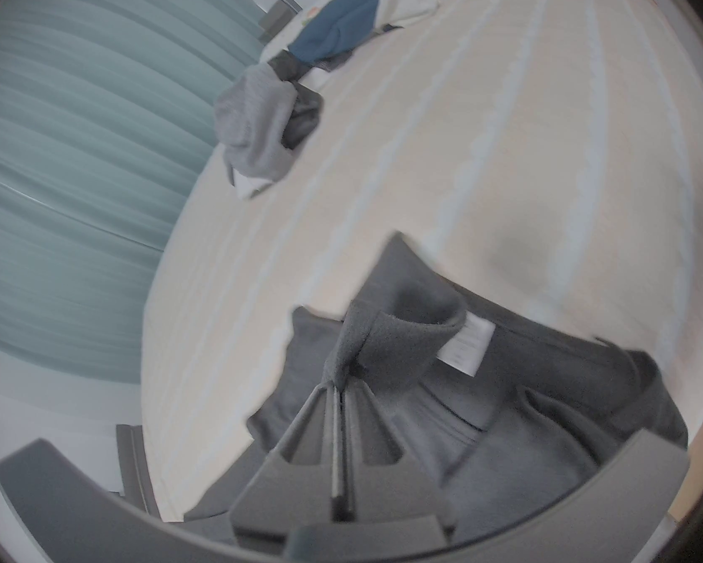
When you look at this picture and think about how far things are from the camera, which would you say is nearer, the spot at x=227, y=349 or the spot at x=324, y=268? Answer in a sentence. The nearer one is the spot at x=324, y=268.
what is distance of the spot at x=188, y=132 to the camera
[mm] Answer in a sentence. I'd say 887 mm.
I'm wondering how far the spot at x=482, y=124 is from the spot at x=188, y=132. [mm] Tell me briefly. Around 1493 mm, point to point.
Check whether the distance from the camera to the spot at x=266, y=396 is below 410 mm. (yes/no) yes
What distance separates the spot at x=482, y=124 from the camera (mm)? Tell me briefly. Roughly 130 mm.
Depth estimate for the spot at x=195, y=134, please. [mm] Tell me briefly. Around 917 mm.
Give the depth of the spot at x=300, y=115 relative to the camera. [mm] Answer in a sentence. The camera is 254 mm from the spot at x=300, y=115.
